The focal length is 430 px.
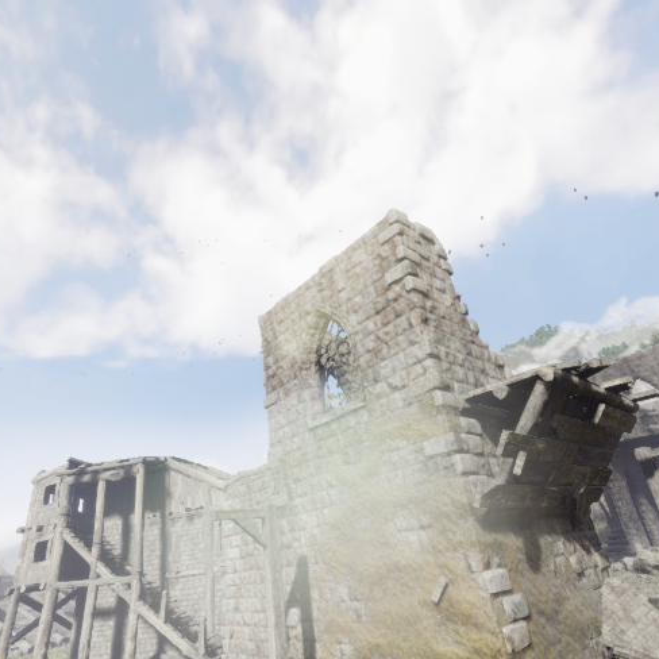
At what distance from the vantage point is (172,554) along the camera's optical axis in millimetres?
20816

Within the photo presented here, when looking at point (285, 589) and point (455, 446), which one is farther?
point (285, 589)

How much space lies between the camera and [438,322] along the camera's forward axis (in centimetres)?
1028

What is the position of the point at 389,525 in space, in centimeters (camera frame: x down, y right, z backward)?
(419, 127, -893)

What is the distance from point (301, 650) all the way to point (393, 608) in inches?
129

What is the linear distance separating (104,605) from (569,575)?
21.8 metres

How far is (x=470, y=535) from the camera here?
7653 millimetres

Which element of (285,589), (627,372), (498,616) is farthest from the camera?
(627,372)

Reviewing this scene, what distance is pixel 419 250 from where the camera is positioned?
11171mm

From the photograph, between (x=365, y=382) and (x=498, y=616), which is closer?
(x=498, y=616)

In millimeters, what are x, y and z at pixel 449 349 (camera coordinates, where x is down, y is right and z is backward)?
(487, 2713, -10060)

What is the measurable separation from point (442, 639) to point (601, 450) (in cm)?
609

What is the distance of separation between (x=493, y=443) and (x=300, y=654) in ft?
22.6

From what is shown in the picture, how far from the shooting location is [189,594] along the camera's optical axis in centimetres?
1967

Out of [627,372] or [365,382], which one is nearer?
[365,382]

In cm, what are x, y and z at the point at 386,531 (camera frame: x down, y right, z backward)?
(432, 121, -895)

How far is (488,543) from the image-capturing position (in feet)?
25.4

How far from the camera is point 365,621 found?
28.7ft

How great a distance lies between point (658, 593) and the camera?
50.9 ft

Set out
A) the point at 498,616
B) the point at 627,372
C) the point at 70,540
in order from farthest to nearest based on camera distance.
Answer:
1. the point at 627,372
2. the point at 70,540
3. the point at 498,616

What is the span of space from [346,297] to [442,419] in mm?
4436

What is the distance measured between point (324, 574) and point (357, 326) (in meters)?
6.13

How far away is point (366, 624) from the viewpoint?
28.6 feet
